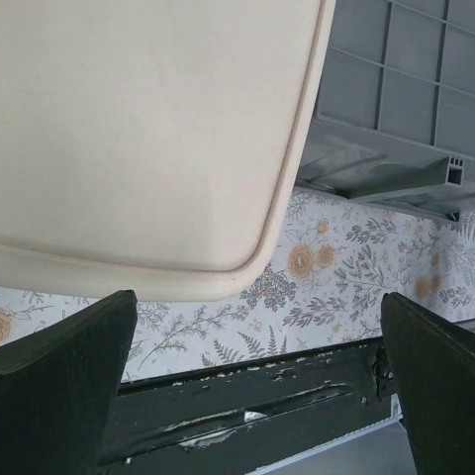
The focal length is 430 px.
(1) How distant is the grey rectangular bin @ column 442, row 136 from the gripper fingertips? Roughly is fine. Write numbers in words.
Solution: Two hundred fifty millimetres
